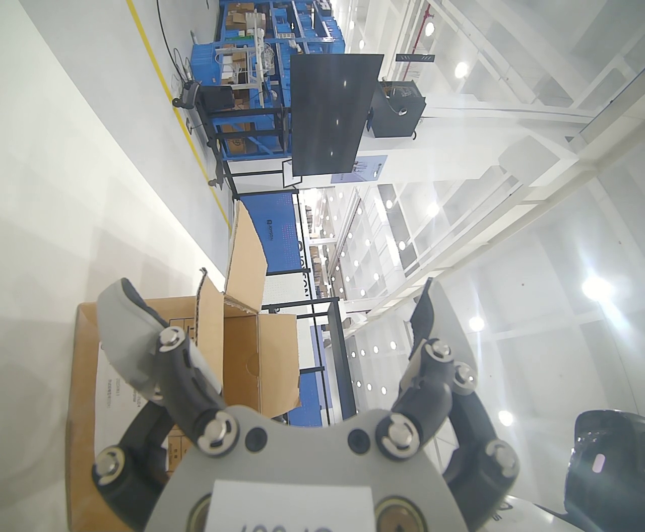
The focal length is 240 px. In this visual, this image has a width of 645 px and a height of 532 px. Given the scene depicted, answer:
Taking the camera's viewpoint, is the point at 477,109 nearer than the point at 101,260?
No

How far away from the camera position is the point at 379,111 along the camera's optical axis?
110.99 inches

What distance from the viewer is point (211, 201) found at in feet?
9.30

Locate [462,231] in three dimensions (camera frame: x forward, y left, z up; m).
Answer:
(4.284, -2.793, 0.701)

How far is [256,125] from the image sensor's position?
267.3cm

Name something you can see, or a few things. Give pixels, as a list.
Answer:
- box [243, 348]

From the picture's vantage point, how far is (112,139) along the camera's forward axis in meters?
0.32

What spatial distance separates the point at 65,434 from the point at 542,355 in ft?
19.56

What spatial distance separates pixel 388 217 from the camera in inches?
220.44

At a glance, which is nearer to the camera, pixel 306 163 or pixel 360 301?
pixel 306 163

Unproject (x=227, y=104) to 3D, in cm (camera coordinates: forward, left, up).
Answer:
(227.8, 78.9, 160.8)

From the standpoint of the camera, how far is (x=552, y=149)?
322.5 cm

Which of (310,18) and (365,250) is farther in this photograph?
(365,250)

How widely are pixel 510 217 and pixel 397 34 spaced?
11.473ft

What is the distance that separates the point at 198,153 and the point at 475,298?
206.00 inches

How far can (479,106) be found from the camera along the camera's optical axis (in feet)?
10.27

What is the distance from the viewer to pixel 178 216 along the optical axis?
195.6 cm

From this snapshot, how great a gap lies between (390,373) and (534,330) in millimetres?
3083
